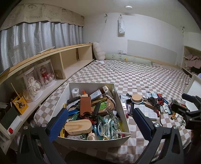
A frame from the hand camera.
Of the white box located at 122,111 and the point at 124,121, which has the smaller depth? The point at 124,121
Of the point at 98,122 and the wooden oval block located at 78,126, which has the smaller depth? The wooden oval block located at 78,126
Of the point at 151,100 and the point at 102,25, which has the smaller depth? The point at 151,100
